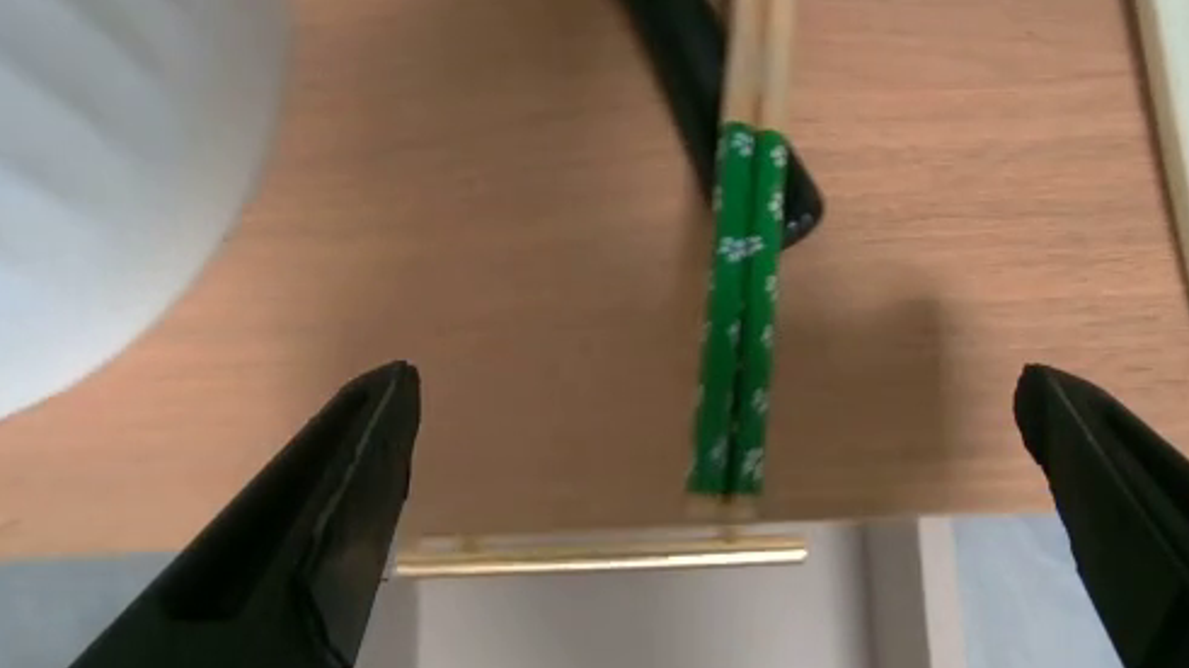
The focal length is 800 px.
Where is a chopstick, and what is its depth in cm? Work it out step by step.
Location: (751, 144)
Edge pixels: (714, 230), (779, 235)
Apparent size = sqrt((779 - 714)^2 + (235 - 230)^2) = 65 px
Physical size: about 1.4 cm
Distance from the camera = focal length * physical size / apparent size = 800 * 1.4 / 65 = 17.2 cm
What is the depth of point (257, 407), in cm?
18.3
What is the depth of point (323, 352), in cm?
18.5
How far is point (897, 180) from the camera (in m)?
0.189
